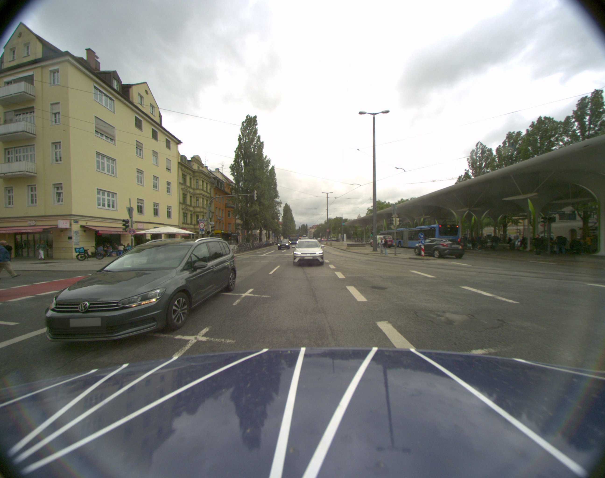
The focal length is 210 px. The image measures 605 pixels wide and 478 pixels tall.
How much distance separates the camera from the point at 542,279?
8.83 metres

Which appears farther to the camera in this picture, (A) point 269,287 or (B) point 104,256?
(B) point 104,256

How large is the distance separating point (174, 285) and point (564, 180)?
91.9 ft

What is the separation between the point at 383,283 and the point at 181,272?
6.73 m

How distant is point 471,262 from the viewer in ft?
48.3

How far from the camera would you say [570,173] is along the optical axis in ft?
48.5

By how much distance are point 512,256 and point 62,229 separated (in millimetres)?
40180

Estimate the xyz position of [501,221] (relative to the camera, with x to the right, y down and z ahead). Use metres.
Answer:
(47.29, -4.78, 50.83)

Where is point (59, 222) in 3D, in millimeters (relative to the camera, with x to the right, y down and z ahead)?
(-21721, -1689, 18914)

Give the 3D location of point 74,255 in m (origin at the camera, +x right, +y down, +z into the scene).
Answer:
(-20.21, 1.23, 18.76)

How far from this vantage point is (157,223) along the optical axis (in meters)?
27.9

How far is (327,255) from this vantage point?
20456 mm

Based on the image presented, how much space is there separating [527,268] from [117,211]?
116 ft

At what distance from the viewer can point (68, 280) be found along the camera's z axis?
9897mm

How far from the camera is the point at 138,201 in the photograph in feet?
86.1

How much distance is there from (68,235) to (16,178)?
26.3ft

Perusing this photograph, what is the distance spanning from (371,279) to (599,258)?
2176 centimetres

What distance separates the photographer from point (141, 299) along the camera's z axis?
3.25 meters

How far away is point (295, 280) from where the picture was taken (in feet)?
28.5

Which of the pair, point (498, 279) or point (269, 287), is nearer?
point (269, 287)

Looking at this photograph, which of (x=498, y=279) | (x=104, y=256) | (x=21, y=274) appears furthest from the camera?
(x=104, y=256)

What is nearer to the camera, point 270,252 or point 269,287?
point 269,287

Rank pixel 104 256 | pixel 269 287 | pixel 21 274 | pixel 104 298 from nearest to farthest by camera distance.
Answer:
pixel 104 298 → pixel 269 287 → pixel 21 274 → pixel 104 256
